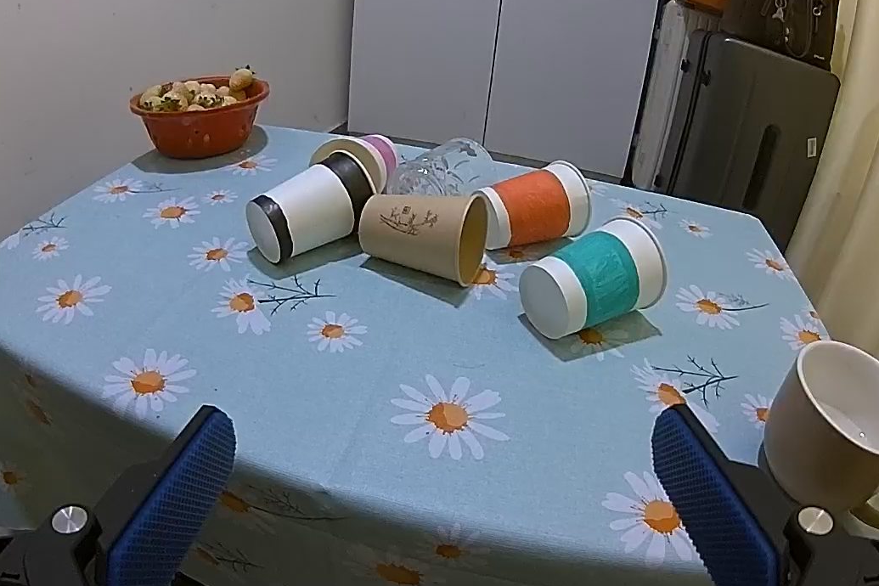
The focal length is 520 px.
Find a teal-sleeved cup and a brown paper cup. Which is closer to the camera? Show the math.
Teal-sleeved cup: pixel (594, 278), depth: about 33.6 cm
Brown paper cup: pixel (421, 236), depth: about 38.0 cm
Comparison: 33.6 < 38.0
Closer: teal-sleeved cup
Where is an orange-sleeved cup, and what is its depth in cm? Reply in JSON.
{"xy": [534, 216], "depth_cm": 43.8}
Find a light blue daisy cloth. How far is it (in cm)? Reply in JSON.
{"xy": [362, 385], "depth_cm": 30.7}
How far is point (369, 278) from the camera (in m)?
0.404
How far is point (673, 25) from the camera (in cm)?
132.0
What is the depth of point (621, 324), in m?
0.382
